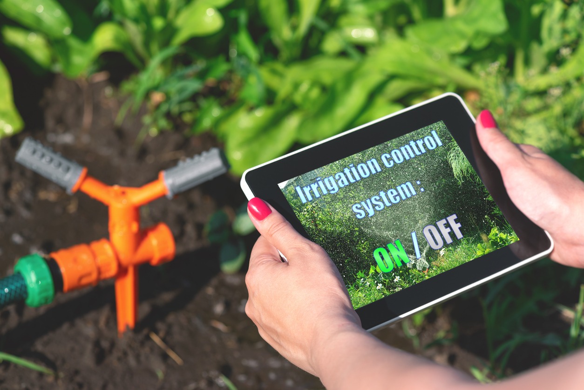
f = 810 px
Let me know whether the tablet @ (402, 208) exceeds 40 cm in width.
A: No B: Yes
A
